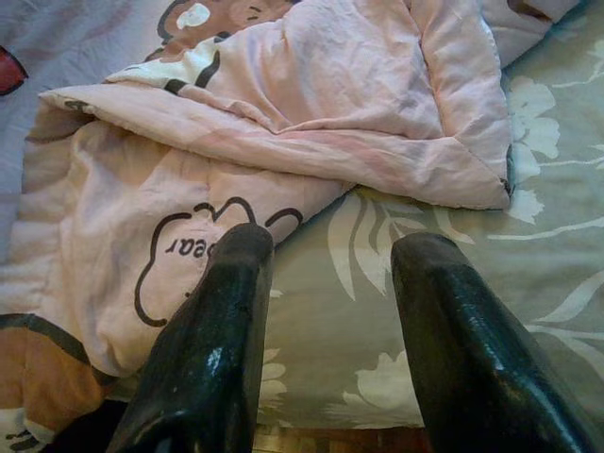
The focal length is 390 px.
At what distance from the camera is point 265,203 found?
0.27m

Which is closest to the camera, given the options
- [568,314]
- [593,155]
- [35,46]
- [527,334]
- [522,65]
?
[527,334]

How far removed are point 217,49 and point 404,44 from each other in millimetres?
159

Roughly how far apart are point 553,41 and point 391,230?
0.24 metres

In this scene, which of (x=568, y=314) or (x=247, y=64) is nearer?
(x=568, y=314)

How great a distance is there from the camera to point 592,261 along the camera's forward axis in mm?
249

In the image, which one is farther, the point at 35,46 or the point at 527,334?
the point at 35,46

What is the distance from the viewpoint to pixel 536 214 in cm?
26.7

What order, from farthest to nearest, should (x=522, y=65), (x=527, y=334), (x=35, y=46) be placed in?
(x=35, y=46)
(x=522, y=65)
(x=527, y=334)

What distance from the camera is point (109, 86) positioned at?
0.31 meters

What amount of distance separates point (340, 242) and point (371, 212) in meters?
0.03

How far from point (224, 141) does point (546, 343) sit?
258 millimetres

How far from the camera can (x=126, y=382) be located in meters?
0.28

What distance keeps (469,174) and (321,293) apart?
0.13m

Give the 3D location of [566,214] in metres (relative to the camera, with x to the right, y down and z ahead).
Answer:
(0.187, -0.008, 0.263)

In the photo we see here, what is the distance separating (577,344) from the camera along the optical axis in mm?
239

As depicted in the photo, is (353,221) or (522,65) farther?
(522,65)

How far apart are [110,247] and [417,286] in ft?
0.81

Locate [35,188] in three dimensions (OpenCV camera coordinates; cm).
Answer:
(-22.3, -3.2, 31.7)

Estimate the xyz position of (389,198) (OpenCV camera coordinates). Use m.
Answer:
(0.066, -0.021, 0.286)

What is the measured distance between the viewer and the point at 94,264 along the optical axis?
0.27 metres

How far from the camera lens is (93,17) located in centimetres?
42.9

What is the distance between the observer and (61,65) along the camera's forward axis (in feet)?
1.33
